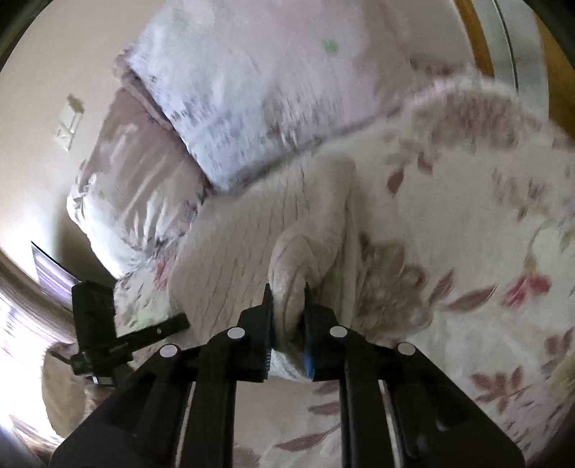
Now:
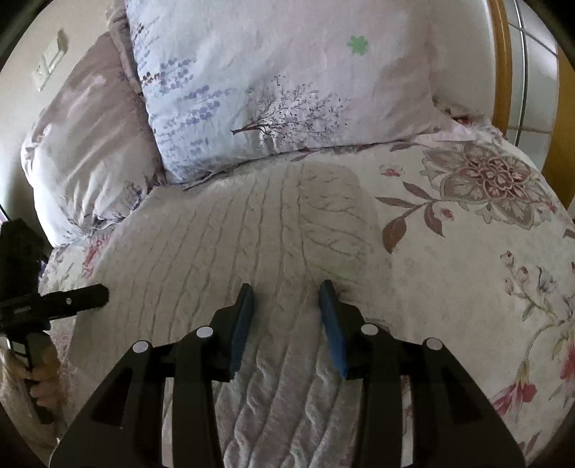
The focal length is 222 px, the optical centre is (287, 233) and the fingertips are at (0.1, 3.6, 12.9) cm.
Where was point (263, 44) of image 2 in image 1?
[261, 68]
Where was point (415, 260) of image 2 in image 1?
[414, 194]
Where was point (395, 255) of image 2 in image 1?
[398, 195]
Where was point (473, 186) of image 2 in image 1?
[456, 128]
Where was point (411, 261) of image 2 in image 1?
[411, 196]
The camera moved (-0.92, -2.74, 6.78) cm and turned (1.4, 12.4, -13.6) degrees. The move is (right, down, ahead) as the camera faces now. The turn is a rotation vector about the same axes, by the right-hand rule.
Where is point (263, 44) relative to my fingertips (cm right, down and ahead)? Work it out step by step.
In image 1: (261, 68)
Lens distortion: too large to triangulate
Depth ~ 16.7 cm
Right of the camera ~ -2.4 cm
Down from the camera ~ -19.6 cm
From the fingertips = (right, down, depth) - fingertips = (-2.4, -19.6, 16.7) - (0.1, 3.6, 12.9) = (-2.5, -23.2, 3.8) cm
Between the fingers? no
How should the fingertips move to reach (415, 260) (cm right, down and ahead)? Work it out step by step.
In image 1: (414, 194)
Lens distortion: too large to triangulate
Depth ~ 14.4 cm
Right of the camera ~ 9.5 cm
Down from the camera ~ 2.0 cm
From the fingertips = (right, down, depth) - fingertips = (9.5, 2.0, 14.4) - (0.1, 3.6, 12.9) = (9.4, -1.6, 1.5) cm
Between the fingers? no
